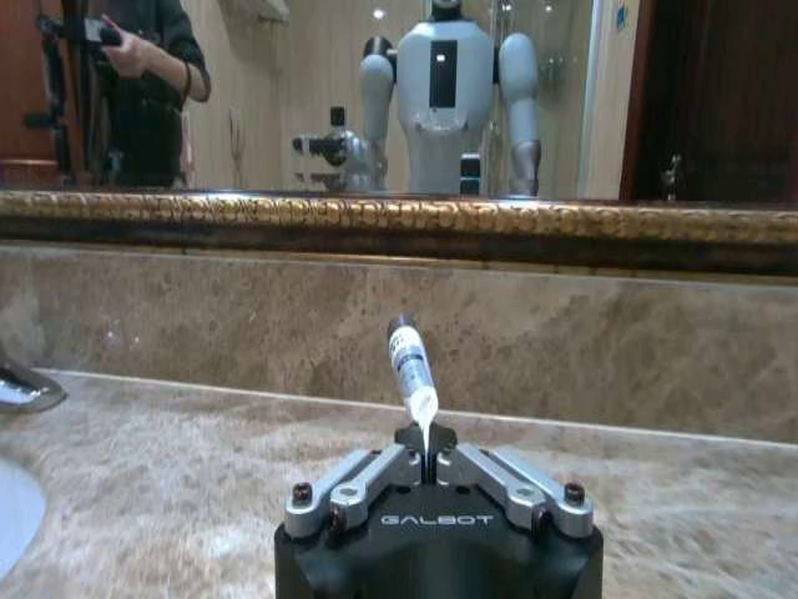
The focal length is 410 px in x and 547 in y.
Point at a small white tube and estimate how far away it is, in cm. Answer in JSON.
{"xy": [412, 362], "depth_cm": 24.2}
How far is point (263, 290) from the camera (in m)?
0.464
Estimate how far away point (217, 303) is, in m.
0.475
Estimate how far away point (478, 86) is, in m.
1.158
